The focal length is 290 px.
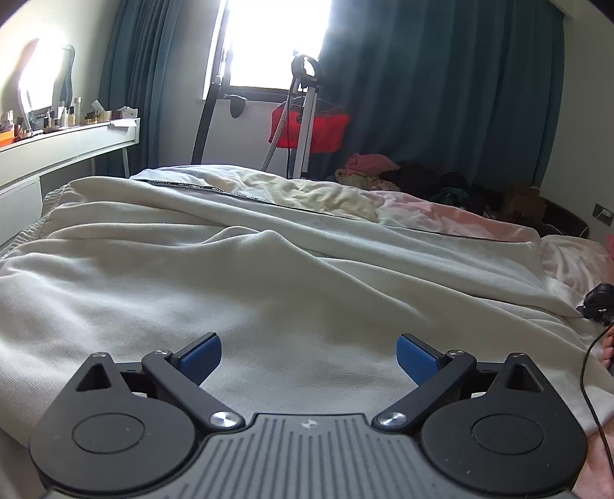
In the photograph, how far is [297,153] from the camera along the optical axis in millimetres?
1088

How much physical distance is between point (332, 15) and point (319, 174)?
2.959ft

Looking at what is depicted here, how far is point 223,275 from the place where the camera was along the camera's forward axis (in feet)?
0.842

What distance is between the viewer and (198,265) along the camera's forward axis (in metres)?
0.257

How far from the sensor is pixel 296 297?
0.255 meters

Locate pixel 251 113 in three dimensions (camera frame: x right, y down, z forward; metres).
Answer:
(-0.355, -0.870, 1.506)

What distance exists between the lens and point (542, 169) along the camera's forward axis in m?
1.411

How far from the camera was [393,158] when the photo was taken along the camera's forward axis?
57.44 inches

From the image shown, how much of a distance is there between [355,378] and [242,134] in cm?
165.3

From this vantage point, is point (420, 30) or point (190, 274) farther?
point (420, 30)

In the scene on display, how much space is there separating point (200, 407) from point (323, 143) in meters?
1.272

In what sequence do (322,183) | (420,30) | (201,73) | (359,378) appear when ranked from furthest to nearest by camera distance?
1. (201,73)
2. (420,30)
3. (322,183)
4. (359,378)

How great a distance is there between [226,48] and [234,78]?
0.208 m

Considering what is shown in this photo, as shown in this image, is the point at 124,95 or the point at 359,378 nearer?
the point at 359,378

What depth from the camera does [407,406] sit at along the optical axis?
64 mm

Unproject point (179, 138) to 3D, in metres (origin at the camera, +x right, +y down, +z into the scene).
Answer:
(-0.825, -0.770, 1.546)

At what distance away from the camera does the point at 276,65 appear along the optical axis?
1.376 metres

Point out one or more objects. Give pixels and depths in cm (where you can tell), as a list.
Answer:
- white desk (58, 150)
- large cream garment (269, 292): 25.3 cm
